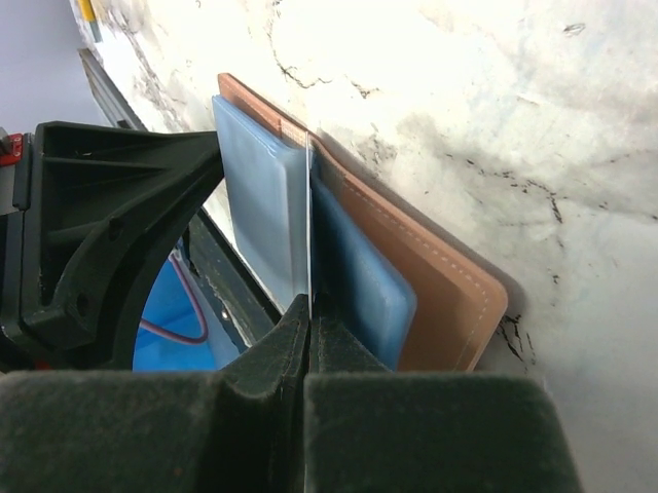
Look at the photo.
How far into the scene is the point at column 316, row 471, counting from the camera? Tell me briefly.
It's about 29mm away.
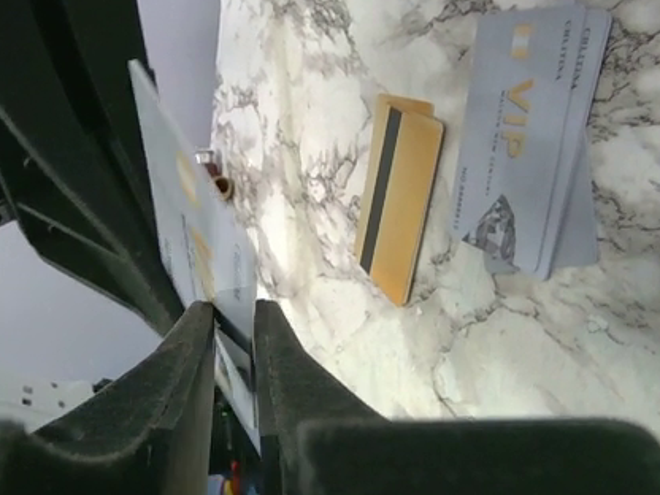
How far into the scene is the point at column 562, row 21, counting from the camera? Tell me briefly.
It's about 202mm away.
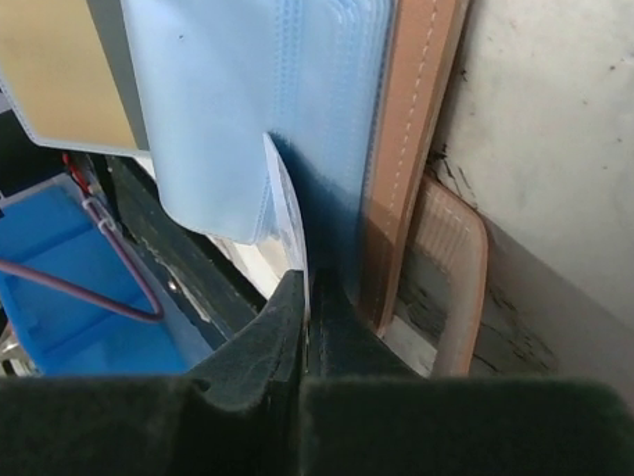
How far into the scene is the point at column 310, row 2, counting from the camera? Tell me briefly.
It's about 93mm away.
